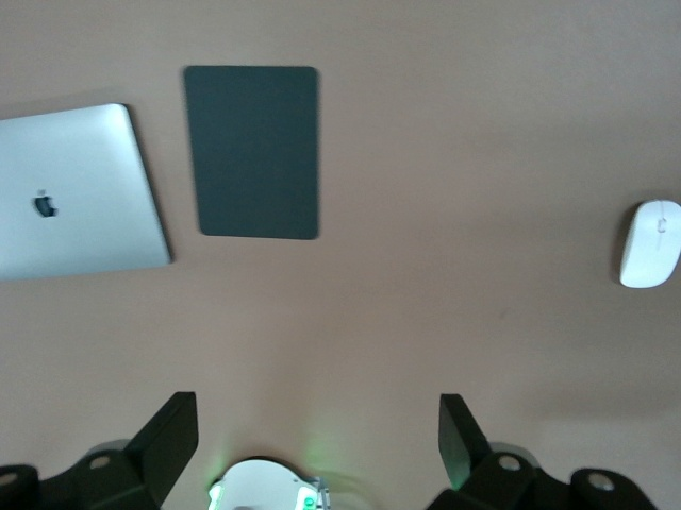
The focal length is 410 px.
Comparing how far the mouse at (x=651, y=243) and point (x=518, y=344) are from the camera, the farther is point (x=518, y=344).
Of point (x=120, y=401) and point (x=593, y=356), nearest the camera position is point (x=593, y=356).
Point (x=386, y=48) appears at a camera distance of 0.458 m.
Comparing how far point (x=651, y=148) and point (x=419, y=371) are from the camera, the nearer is point (x=651, y=148).
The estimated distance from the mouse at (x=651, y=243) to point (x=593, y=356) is 0.181 m.
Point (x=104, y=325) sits 0.621 m from the camera.
